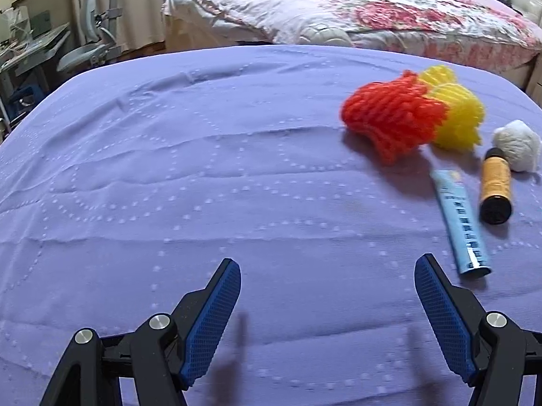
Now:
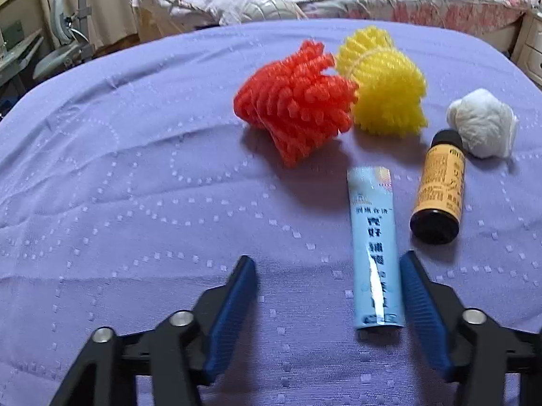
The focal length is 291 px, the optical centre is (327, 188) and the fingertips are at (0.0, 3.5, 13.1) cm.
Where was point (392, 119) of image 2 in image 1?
[460, 136]
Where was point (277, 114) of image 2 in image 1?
[388, 121]
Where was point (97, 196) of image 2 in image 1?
[205, 171]
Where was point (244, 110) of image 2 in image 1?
[352, 116]
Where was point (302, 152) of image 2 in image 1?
[404, 152]
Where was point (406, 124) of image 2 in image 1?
[469, 140]
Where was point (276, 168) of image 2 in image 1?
[376, 164]
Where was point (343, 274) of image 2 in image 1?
[439, 239]
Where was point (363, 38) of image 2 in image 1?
[436, 73]
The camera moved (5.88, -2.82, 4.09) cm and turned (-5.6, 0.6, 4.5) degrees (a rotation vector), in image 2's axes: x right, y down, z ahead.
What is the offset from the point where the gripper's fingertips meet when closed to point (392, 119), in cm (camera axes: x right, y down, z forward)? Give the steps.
In image 1: (460, 136)
Lens distortion: too large to triangulate
Depth ≈ 16.0 cm
Right of the camera ≈ 3.7 cm
Down from the camera ≈ -4.0 cm
Offset = (right, down, depth) − fingertips = (3.7, -4.0, 16.0) − (0.0, 3.5, 13.1) = (3.7, -7.5, 2.9) cm
Between the fingers? no
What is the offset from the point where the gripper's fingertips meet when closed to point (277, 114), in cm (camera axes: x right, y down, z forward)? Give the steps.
In image 1: (388, 121)
Lens distortion: small
Without the rotation = (388, 121) rotated by (5.6, -0.6, -4.5) degrees = (380, 86)
Parallax in x = 380 − 277 = 103 px
Pixels from centre = 380 − 327 = 53 px
Depth = (focal length × move right − pixels from centre × move ahead) / parallax = (291 × 5.88 − 53 × 4.09) / 103 = (1711.08 − 216.77) / 103 = 1494.31 / 103 = 14.5 cm
Right of the camera ≈ -2.6 cm
Down from the camera ≈ -3.8 cm
Offset = (right, down, depth) − fingertips = (-2.6, -3.8, 14.5) − (0.0, 3.5, 13.1) = (-2.6, -7.3, 1.4) cm
Between the fingers? no
